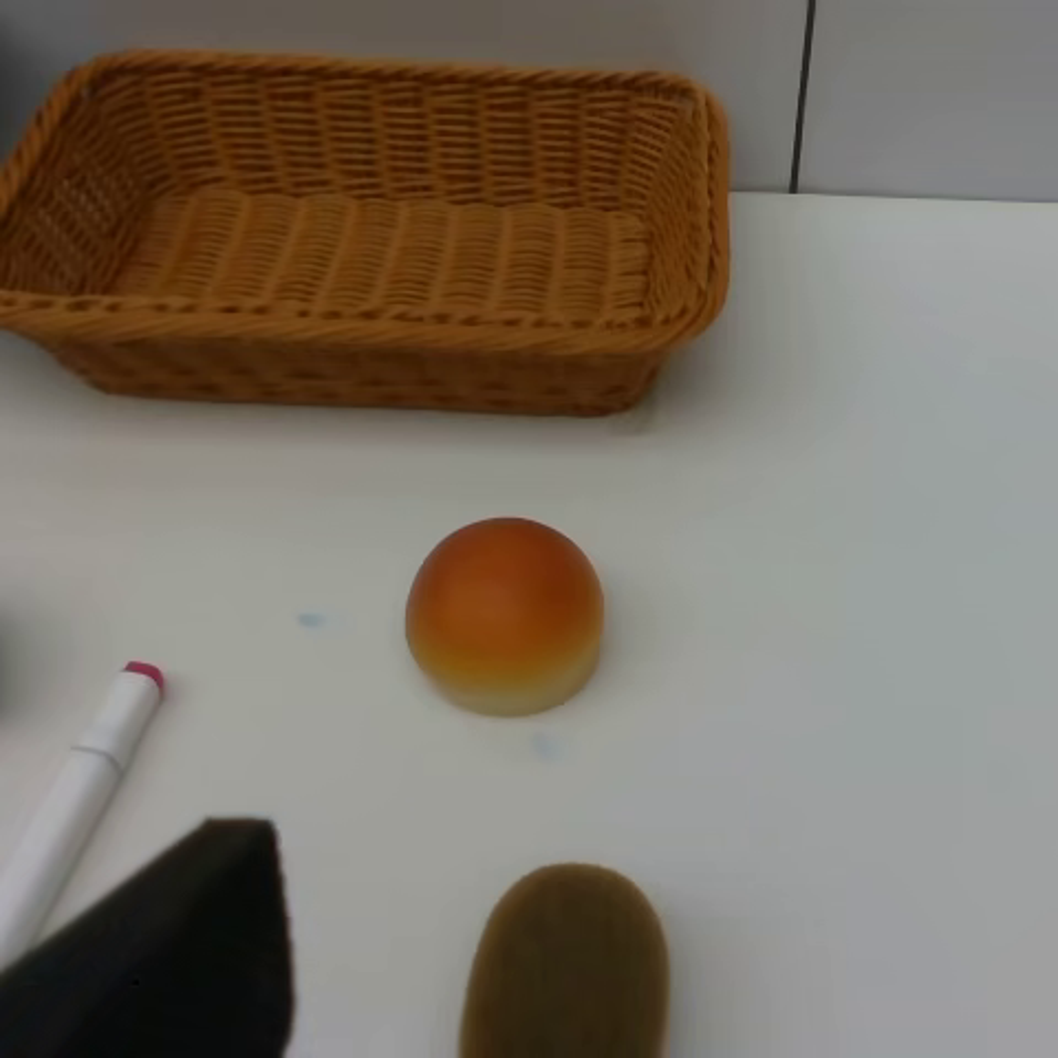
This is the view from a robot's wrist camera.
> In image coordinates, must the kiwi move up or down to reach the peach?
Up.
> Is the peach wider than 30mm across?
Yes.
